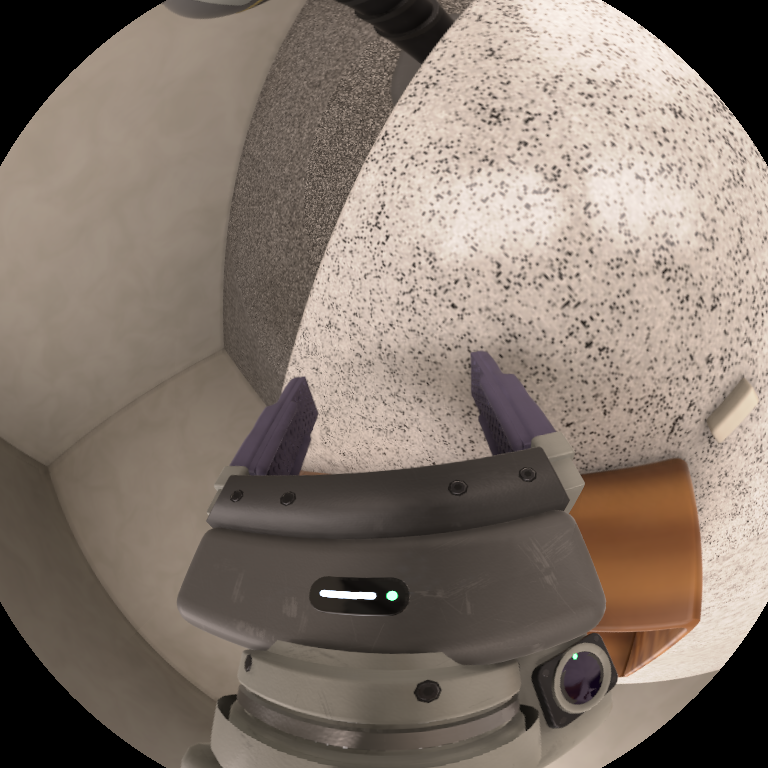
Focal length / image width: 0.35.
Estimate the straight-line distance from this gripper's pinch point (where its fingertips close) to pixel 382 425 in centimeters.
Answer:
13.0

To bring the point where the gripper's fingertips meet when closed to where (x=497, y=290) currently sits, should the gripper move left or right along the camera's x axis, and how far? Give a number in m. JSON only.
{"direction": "right", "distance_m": 0.065}

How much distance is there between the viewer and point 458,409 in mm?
206

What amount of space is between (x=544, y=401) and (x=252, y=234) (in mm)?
2115

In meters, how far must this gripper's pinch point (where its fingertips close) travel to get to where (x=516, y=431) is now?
0.084

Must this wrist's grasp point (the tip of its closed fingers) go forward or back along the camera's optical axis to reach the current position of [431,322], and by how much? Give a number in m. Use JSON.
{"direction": "forward", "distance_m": 0.029}

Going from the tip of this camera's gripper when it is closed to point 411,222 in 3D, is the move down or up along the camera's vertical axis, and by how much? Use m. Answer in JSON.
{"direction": "up", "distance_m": 0.106}

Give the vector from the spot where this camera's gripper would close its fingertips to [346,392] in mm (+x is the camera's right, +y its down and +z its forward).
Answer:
(-44, 9, 132)

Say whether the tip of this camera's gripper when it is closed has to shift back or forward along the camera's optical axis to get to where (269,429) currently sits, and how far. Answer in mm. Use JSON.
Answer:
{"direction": "back", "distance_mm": 44}

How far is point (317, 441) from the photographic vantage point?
1.306 feet

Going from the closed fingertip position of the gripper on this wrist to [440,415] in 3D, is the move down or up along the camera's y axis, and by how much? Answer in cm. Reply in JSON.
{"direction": "down", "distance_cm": 2.6}

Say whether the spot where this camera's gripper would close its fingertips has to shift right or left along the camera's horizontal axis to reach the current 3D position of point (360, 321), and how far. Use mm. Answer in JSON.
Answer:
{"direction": "left", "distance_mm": 23}

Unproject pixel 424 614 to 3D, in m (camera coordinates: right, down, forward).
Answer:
(0.007, 0.039, 0.033)

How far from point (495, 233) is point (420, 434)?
183 mm

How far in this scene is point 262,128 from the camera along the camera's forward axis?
1.027 metres

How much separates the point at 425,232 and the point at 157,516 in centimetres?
310.4

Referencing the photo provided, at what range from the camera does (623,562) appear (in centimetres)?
7.8

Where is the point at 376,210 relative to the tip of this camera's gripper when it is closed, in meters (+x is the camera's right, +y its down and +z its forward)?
(-0.008, -0.123, 0.006)

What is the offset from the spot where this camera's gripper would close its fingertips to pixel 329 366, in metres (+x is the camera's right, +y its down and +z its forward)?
(-0.062, -0.019, 0.128)

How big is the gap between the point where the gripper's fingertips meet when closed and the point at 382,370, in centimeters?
8.3
